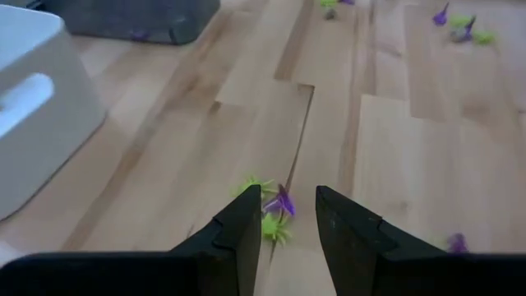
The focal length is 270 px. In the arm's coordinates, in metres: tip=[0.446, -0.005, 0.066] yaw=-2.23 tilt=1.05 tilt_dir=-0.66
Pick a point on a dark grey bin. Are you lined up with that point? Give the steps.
Dark grey bin: at (146, 20)
Where the gripper would land if it went straight down: (282, 254)
Offset right in the image: about -0.138 m
Offset up in the image: about 0.235 m
Image right, in the arm's axes = (cos(yaw), sin(yaw)) = (cos(-2.23), sin(-2.23)) = (-0.612, -0.790)
Image up, in the arm's axes = (-sin(yaw), cos(yaw)) = (0.790, -0.612)
Move = offset right * image right + offset up * image up = -0.138 * (-0.612, -0.790) + 0.235 * (0.790, -0.612) = (0.270, -0.035) m
Target = tip + move = (0.446, -0.005) + (0.270, -0.035) = (0.716, -0.040) m
Distance to move = sqrt(0.270^2 + (-0.035)^2) = 0.272 m
Lined up (within 0.02 m)? 0.272 >= 0.02, so no
